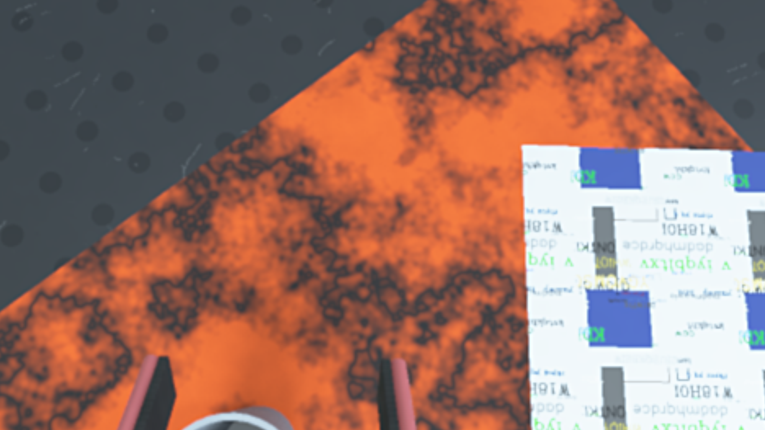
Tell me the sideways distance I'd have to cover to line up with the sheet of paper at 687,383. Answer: Right: 247 mm
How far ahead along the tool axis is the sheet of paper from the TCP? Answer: ~147 mm
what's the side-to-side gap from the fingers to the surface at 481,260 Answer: Right: 115 mm
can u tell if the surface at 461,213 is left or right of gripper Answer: Right
